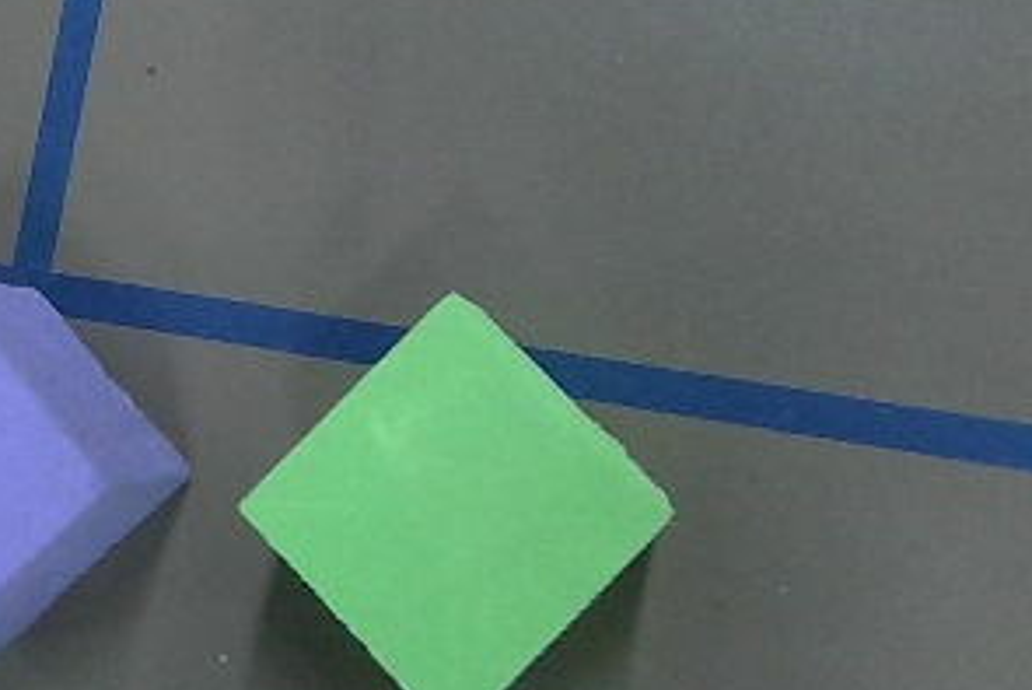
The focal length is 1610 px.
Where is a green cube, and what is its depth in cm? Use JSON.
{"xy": [453, 509], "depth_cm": 30.8}
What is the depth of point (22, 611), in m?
0.359
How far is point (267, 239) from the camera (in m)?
0.383
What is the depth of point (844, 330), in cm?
36.0
